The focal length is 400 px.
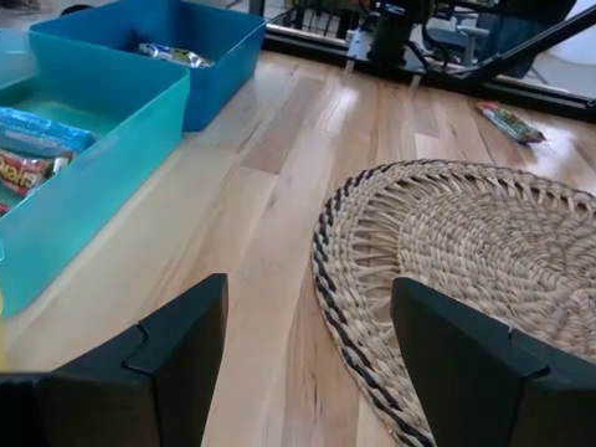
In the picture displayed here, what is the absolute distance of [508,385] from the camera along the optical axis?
0.206ft

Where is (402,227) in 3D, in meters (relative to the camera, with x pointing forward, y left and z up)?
(0.331, -0.085, -0.004)

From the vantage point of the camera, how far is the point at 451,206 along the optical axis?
37.1 cm

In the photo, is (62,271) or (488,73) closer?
(62,271)

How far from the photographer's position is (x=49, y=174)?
0.924ft

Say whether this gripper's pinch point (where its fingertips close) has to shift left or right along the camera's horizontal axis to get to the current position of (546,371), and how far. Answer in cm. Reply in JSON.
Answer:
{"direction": "right", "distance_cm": 3.1}

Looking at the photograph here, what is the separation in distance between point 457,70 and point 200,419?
2.379ft

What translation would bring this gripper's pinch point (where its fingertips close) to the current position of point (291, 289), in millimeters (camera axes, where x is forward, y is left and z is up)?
(152, 10, -23)

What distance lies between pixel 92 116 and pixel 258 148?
0.17 m

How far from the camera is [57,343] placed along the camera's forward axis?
0.664 ft

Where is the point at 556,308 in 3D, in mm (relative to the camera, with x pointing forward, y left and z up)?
(284, -180, -59)

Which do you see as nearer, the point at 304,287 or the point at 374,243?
the point at 304,287

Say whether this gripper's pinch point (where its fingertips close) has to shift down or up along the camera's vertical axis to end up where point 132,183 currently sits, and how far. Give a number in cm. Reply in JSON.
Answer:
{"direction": "up", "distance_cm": 5.1}

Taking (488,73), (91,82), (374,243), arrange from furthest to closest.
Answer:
(488,73)
(91,82)
(374,243)

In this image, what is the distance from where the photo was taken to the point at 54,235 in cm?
22.3

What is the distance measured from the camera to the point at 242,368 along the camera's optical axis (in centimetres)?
21.1

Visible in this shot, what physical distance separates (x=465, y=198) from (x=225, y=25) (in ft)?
1.34

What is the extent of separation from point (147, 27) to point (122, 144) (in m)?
0.37

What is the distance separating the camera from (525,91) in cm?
67.3

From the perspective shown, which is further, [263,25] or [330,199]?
[263,25]

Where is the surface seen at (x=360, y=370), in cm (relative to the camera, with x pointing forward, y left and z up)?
(21.8, -3.4, -8.0)

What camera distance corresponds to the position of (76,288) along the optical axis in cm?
23.2

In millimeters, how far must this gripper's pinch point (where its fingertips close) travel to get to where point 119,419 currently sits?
68

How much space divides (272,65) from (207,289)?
0.60 m

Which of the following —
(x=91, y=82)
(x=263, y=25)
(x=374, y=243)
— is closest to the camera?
(x=374, y=243)

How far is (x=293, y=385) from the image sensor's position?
0.21 metres

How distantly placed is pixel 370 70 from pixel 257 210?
0.45 meters
